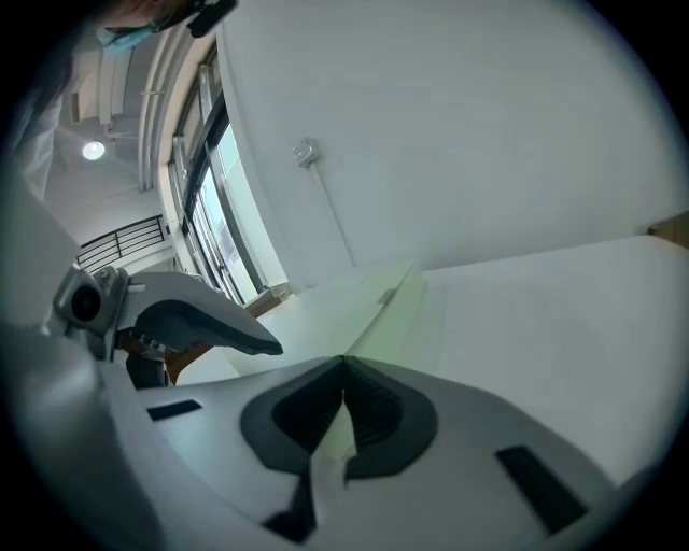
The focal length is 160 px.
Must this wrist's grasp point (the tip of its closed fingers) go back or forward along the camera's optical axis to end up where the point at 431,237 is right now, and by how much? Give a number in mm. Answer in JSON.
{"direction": "forward", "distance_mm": 314}

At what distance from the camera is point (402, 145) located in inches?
14.13

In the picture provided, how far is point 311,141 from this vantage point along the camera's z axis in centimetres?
45.3

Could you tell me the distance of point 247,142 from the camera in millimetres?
578

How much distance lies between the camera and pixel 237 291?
1.99 m

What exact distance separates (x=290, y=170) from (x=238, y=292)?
2022mm

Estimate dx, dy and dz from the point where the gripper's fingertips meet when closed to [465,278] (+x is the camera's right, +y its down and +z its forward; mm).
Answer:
(241, -50, 170)

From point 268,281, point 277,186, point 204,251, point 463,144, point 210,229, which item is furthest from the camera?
point 204,251

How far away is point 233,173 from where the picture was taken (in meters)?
1.24

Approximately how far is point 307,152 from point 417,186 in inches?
15.01

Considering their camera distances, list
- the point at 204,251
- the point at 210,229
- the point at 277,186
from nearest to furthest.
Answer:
the point at 277,186
the point at 210,229
the point at 204,251

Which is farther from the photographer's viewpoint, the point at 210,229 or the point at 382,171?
the point at 210,229

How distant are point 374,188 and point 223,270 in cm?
234.7

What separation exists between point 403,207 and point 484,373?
1.421ft

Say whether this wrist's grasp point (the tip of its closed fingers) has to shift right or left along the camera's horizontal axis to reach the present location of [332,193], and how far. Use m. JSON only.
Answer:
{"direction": "left", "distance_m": 0.042}

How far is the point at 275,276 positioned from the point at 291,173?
108.3 centimetres

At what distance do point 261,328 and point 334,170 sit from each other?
0.54m

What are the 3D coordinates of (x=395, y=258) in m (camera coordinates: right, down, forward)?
(0.155, -0.056, 0.495)

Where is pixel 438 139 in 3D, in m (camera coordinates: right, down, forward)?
(0.237, -0.353, 0.309)

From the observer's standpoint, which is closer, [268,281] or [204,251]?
[268,281]

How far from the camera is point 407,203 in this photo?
418mm

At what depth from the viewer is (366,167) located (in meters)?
0.43

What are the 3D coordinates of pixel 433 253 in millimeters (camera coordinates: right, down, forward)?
(250, -67, 432)

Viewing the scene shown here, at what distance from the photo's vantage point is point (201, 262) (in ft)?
7.58

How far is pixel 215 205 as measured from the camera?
1.55m

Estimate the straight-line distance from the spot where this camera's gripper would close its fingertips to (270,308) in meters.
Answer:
0.76

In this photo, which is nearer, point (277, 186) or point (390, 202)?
point (390, 202)
